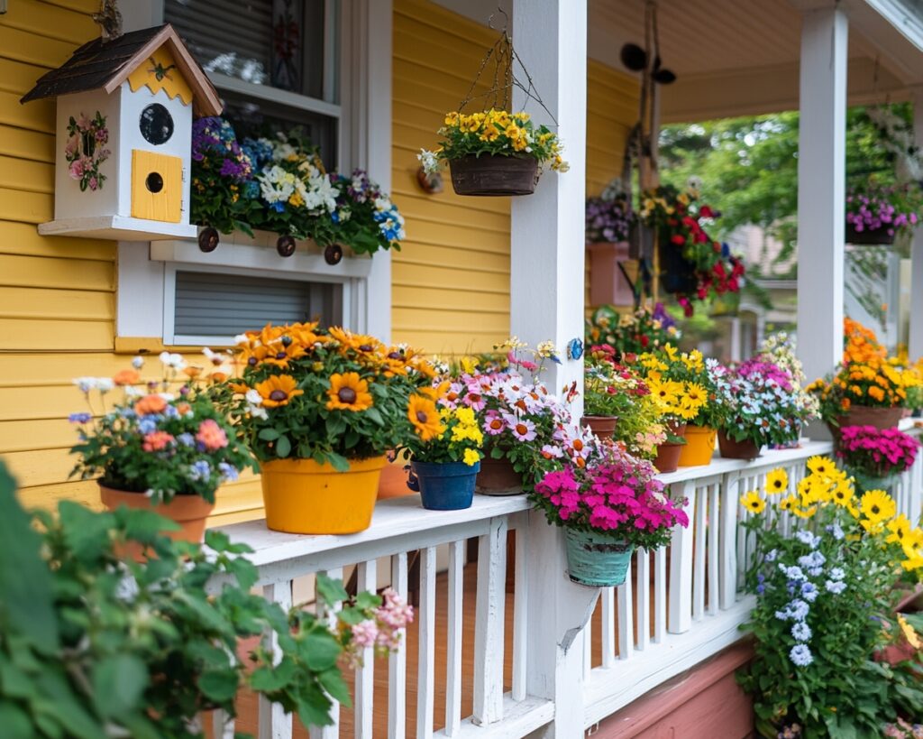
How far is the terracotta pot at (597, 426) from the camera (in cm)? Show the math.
Endpoints: (581, 420), (617, 422)
Real size ≈ 10.2 cm
Size in pixels = √((617 - 581)² + (422 - 420)²) = 36 px
Focal length ≈ 990 px
Distance = focal length · real size / size in pixels = 990 · 10.2 / 36 = 280.5 cm
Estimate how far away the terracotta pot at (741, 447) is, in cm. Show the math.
Endpoints: (718, 440), (759, 454)
Real size ≈ 15.9 cm
Size in pixels = √((759 - 718)² + (454 - 440)²) = 43 px
Distance = focal length · real size / size in pixels = 990 · 15.9 / 43 = 366.1 cm
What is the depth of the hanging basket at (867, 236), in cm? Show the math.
Endpoints: (845, 235), (894, 236)
Real size ≈ 27.0 cm
Size in pixels = √((894 - 845)² + (236 - 235)²) = 49 px
Distance = focal length · real size / size in pixels = 990 · 27.0 / 49 = 545.5 cm
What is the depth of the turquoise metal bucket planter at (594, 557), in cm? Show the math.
Endpoints: (565, 551), (634, 551)
Real size ≈ 17.3 cm
Size in pixels = 634 - 565 = 69 px
Distance = focal length · real size / size in pixels = 990 · 17.3 / 69 = 248.2 cm
